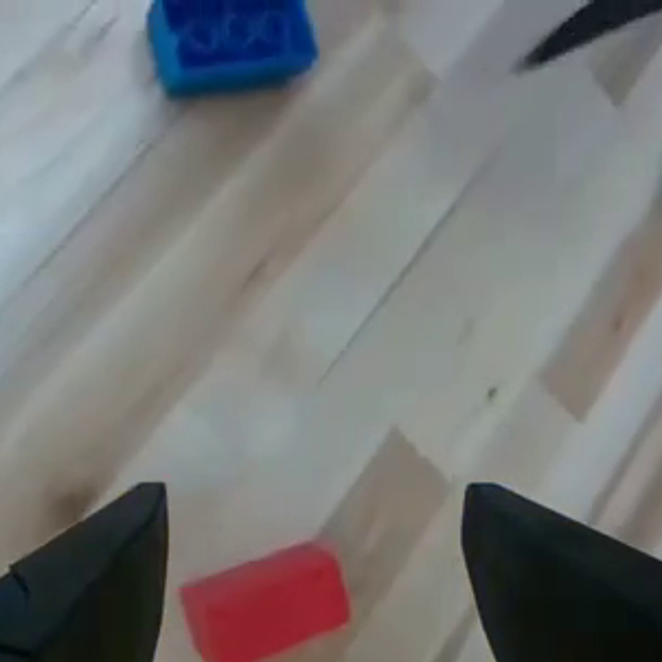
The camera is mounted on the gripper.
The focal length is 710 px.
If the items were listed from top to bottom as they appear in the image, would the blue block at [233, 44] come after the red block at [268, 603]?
no

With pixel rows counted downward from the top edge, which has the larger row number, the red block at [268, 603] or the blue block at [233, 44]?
the red block

